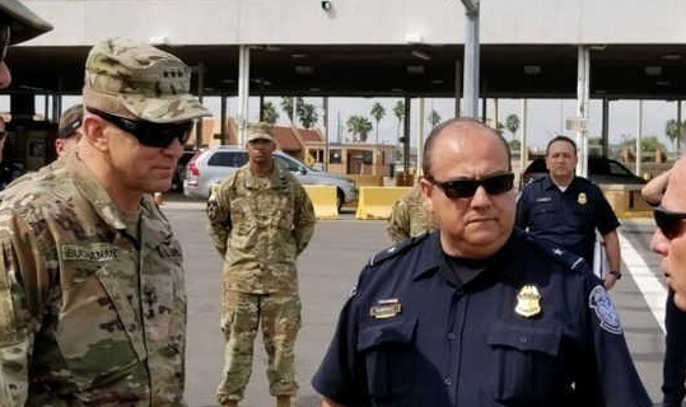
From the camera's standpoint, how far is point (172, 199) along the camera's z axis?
30.3m

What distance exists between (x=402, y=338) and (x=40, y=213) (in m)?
1.06

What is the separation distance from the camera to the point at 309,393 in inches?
300

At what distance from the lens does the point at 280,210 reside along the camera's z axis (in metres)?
7.10

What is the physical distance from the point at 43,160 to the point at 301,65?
9.27m

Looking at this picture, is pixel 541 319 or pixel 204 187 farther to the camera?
pixel 204 187

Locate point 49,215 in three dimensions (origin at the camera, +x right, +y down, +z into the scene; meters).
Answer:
(-0.79, 0.03, 2.70)

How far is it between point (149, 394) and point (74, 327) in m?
0.29

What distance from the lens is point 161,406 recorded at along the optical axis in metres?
2.78

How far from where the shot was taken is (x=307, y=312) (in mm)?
11075

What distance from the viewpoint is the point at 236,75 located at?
39839 mm

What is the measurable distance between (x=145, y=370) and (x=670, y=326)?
5097 mm

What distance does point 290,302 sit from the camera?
6.94 meters

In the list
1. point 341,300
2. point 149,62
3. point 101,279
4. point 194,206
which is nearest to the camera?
point 101,279

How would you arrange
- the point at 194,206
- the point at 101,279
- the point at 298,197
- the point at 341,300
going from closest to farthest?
the point at 101,279
the point at 298,197
the point at 341,300
the point at 194,206

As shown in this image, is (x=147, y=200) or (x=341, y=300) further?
(x=341, y=300)

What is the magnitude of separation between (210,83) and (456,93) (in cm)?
1296

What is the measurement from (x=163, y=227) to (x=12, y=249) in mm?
618

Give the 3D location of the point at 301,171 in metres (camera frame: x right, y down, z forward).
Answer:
(-1.12, -0.86, 26.69)

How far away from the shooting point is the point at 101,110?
3.05 metres

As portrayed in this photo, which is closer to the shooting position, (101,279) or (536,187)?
(101,279)

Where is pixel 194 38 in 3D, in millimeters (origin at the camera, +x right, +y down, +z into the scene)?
(-4040, -4463, 27312)

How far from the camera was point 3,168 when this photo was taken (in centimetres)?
682
